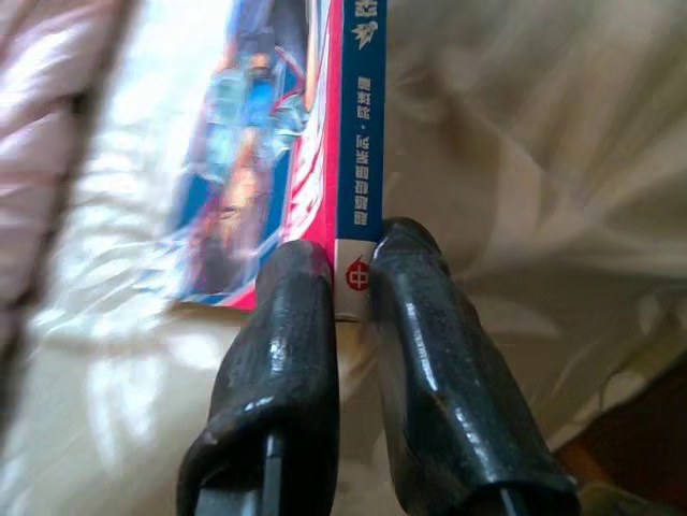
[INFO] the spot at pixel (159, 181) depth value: 25.6 cm
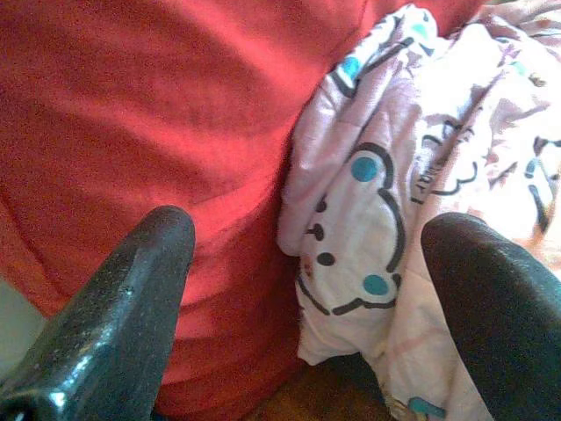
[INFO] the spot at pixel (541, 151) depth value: 42.0 cm
